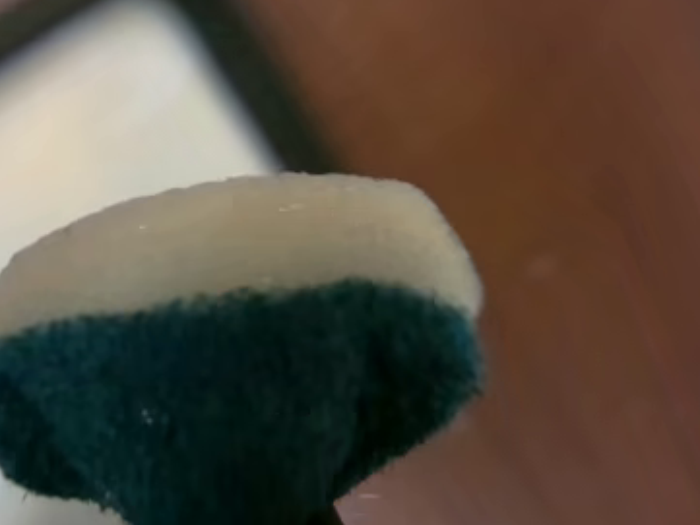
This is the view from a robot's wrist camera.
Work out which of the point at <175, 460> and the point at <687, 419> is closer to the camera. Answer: point at <175, 460>
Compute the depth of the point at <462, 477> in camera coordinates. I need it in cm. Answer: 31.4
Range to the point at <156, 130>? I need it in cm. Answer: 22.1
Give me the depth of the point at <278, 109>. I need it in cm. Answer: 24.5
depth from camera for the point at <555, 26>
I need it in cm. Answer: 32.5
